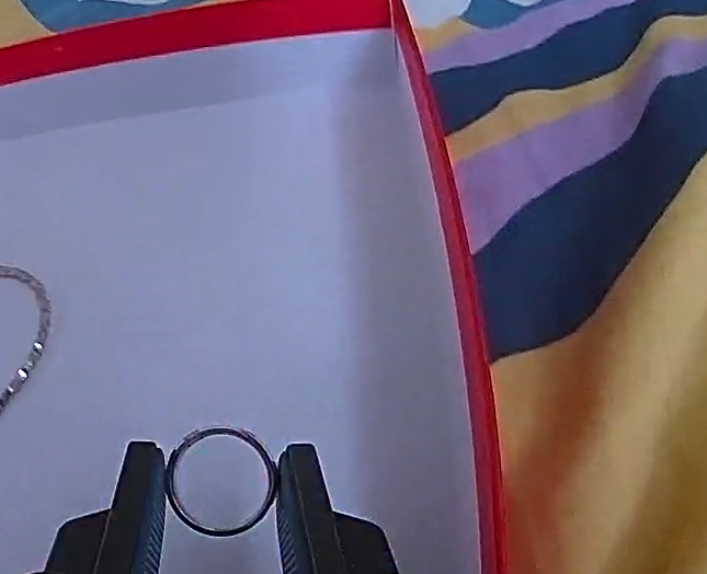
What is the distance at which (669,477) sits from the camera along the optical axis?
0.443 feet

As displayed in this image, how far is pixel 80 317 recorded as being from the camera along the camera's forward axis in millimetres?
184

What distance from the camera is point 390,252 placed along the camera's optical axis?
0.185 m

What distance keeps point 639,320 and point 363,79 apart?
0.392ft

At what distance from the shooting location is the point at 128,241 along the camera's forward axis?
0.647ft

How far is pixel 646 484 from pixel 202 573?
0.101 m

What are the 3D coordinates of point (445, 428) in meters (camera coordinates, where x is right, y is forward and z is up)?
(0.022, 0.153, -0.032)

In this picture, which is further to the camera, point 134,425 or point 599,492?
point 134,425

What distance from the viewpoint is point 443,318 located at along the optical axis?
0.555 feet

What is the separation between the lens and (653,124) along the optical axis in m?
0.191

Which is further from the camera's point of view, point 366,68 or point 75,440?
point 366,68

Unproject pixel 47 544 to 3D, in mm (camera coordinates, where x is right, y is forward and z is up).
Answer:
(-74, 147, -65)

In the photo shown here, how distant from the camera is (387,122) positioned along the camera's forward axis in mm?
212

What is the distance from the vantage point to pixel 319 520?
96 millimetres

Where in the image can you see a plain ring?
[221, 482]

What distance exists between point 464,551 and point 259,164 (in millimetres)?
131

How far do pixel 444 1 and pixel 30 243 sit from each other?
0.581ft

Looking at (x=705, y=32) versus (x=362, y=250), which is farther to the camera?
(x=705, y=32)
